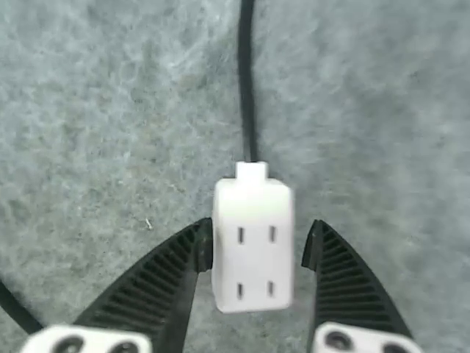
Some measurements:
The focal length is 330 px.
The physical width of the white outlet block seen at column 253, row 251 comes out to 0.03 m.
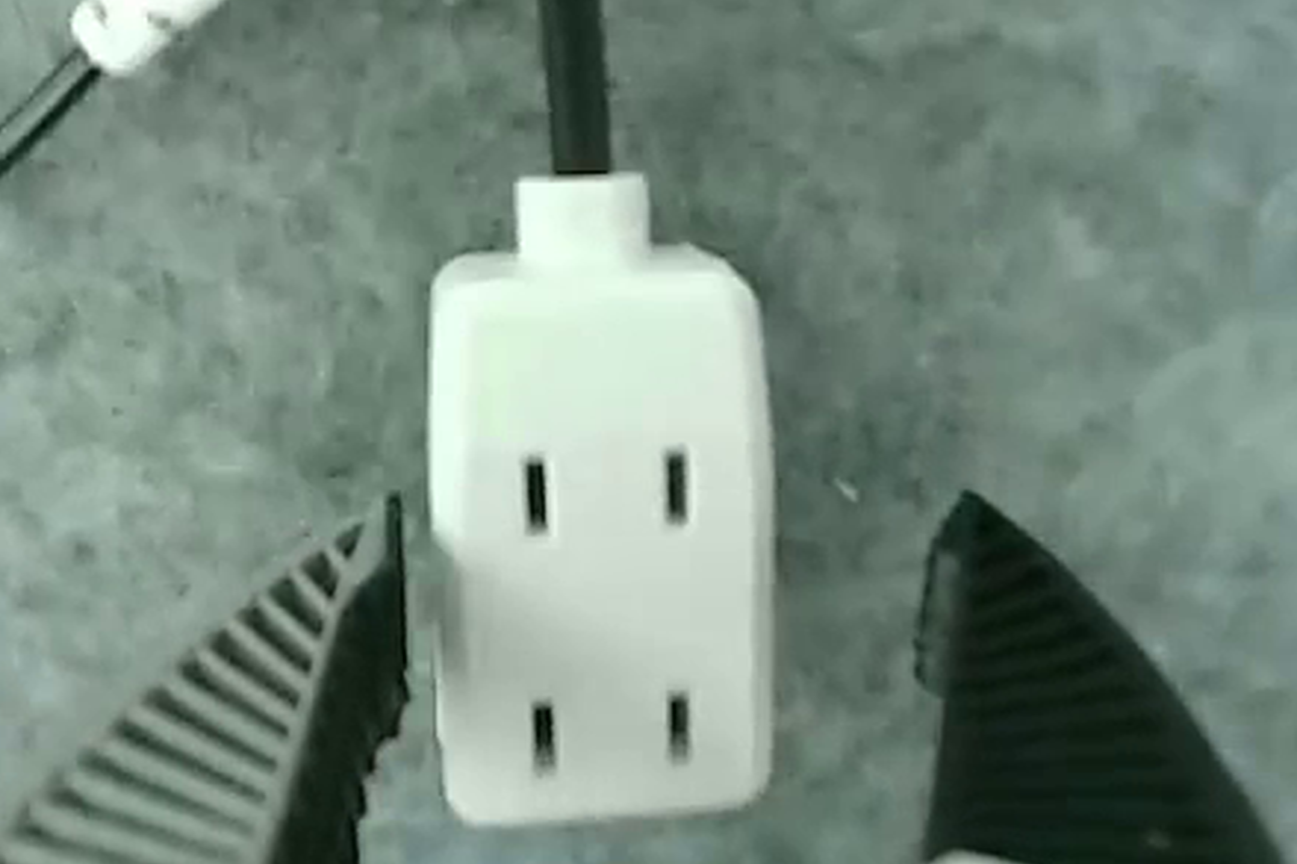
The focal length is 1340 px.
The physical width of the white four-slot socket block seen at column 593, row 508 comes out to 0.03 m.
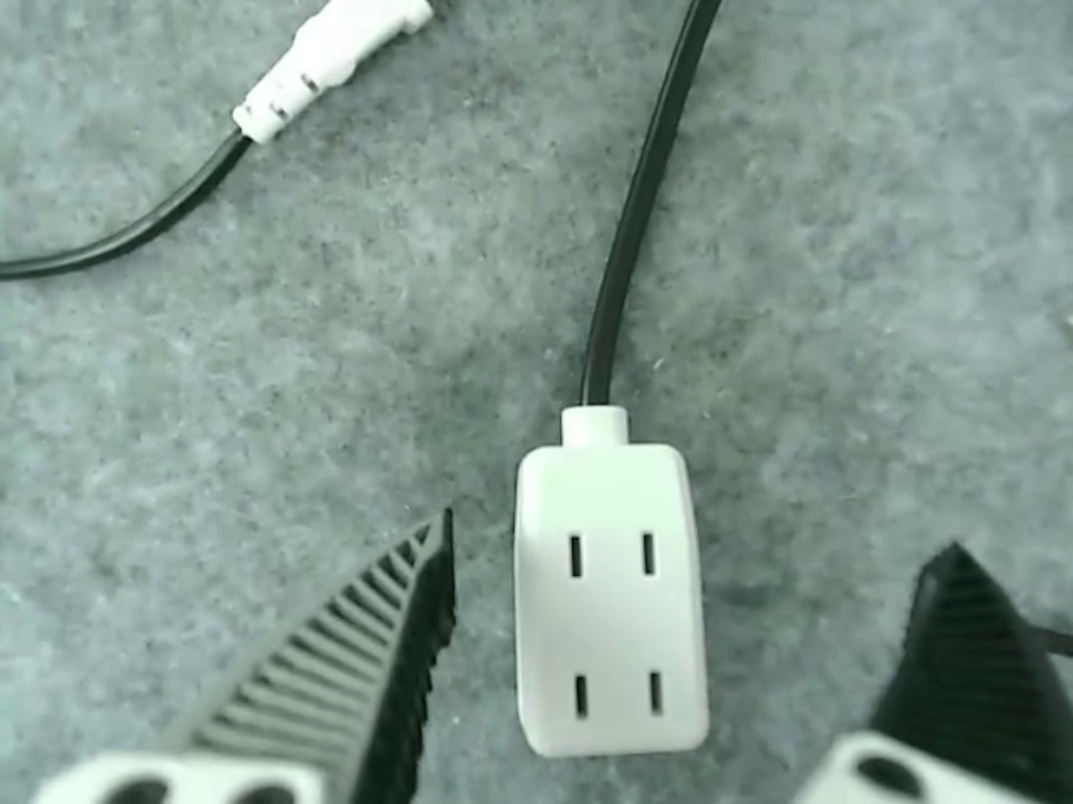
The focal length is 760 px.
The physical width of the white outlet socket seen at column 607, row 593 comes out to 0.03 m.
